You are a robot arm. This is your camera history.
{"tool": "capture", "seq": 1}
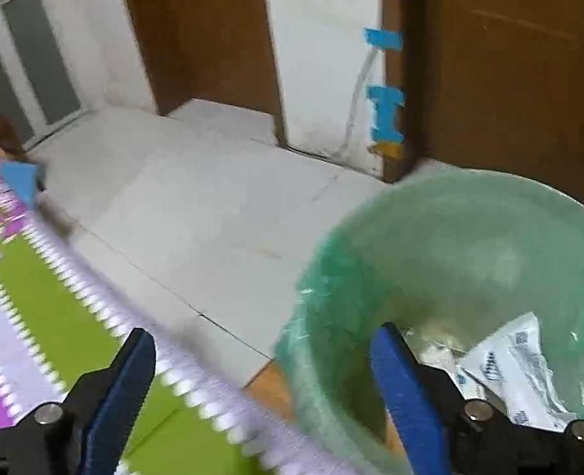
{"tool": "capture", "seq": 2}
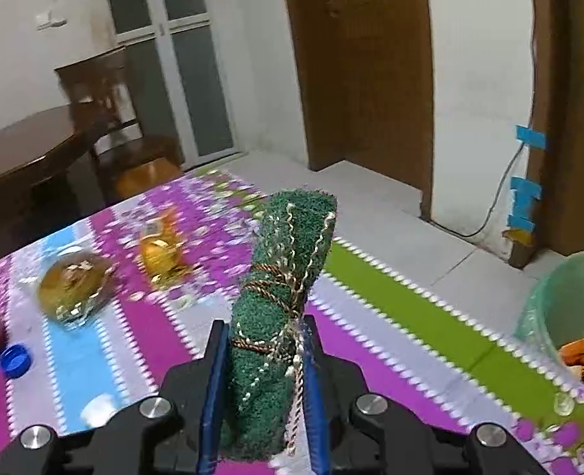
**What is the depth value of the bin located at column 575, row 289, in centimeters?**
Approximately 40 cm

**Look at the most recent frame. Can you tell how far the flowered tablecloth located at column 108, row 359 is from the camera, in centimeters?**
Approximately 33 cm

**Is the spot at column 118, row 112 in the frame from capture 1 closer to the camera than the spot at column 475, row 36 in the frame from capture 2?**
No

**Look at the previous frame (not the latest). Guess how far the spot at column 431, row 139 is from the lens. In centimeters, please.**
Approximately 147 cm

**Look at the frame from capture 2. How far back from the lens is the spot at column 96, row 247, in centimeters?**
Approximately 51 cm

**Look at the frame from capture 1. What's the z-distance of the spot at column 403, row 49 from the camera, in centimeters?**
Approximately 109 cm

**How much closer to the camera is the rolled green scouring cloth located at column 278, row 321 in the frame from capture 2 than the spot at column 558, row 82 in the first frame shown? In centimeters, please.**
88 cm

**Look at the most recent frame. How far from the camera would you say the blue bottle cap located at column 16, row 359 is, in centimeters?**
Approximately 33 cm

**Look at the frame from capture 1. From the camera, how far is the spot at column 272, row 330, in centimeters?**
Approximately 107 cm

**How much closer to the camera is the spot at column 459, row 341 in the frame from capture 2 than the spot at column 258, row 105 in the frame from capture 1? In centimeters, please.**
164 cm

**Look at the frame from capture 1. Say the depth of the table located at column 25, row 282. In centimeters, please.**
Approximately 22 cm

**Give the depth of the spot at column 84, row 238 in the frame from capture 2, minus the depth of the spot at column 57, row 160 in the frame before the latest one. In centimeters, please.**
-140 cm

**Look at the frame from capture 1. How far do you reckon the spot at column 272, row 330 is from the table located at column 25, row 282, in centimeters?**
Approximately 89 cm

